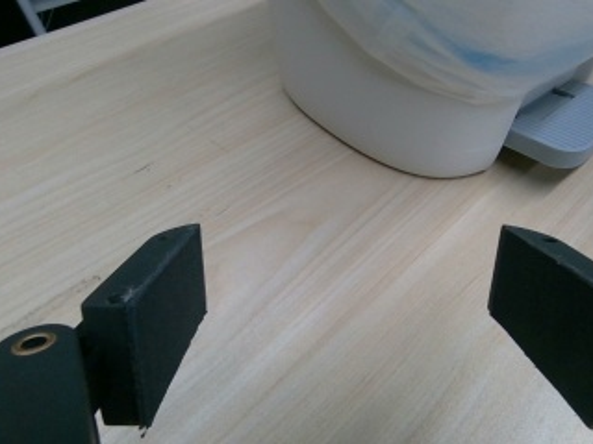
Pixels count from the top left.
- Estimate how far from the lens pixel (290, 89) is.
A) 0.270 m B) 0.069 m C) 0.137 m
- A) 0.270 m
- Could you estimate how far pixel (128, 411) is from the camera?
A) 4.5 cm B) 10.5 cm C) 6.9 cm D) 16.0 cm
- C) 6.9 cm
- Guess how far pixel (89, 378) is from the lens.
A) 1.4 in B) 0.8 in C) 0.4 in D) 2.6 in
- D) 2.6 in
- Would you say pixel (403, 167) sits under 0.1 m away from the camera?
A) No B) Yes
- A) No
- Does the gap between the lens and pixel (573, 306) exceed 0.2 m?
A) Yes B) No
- B) No
